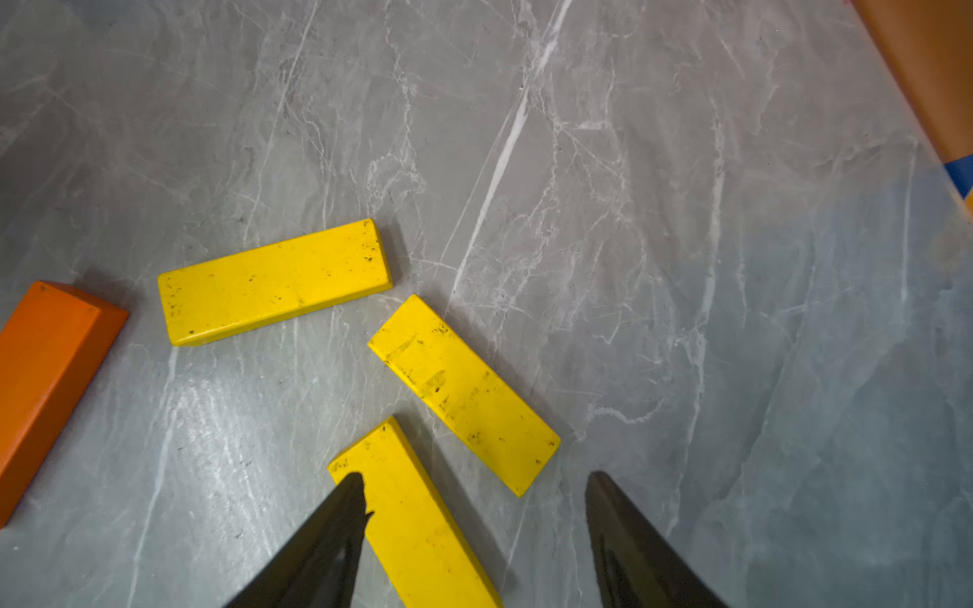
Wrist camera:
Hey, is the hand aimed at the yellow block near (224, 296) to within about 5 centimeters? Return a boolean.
False
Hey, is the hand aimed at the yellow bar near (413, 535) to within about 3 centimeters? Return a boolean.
False
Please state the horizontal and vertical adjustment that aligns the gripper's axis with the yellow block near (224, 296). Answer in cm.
10.6 centimeters to the left, 2.4 centimeters up
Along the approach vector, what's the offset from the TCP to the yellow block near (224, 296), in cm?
6.4 centimeters
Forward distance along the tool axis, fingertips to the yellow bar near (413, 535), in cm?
2.2 centimeters
